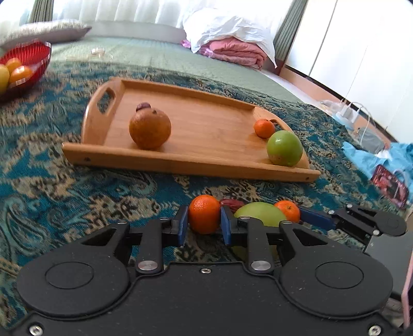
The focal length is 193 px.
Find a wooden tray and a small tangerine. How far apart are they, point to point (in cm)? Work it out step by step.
Wooden tray: at (206, 123), depth ≈ 33.7 cm
Small tangerine: at (264, 127), depth ≈ 34.9 cm
Gap across the image ≈ 10.9 cm
Depth gap = 34.9 - 33.7 = 1.2 cm
Total distance = √(gap across the image² + depth gap²) = √(10.9² + 1.2²) = 11.0 cm
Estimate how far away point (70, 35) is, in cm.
78.9
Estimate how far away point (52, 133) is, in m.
0.20
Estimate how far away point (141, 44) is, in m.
1.04
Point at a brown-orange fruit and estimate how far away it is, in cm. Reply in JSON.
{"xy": [150, 128], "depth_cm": 21.1}
